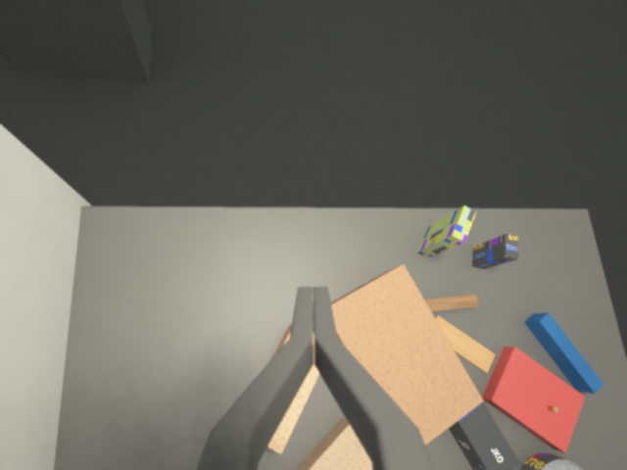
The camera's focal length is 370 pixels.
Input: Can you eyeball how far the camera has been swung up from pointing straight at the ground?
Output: around 19 degrees
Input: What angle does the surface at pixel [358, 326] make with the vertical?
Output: around 90 degrees
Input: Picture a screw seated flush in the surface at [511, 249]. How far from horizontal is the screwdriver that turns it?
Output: around 89 degrees
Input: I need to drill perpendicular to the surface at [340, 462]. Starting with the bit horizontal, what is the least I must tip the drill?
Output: around 90 degrees
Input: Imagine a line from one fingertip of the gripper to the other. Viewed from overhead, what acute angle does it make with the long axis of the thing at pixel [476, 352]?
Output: around 34 degrees
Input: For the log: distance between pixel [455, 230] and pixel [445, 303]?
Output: around 11 centimetres
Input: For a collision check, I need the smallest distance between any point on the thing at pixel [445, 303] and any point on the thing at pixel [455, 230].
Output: around 5 centimetres
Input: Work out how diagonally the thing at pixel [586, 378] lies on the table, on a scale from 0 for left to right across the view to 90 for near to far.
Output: around 54 degrees
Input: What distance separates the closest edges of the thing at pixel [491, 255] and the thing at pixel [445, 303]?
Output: around 4 centimetres
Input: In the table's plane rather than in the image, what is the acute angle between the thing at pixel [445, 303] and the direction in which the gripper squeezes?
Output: around 6 degrees
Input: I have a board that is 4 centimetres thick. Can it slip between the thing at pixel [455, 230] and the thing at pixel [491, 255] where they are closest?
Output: yes
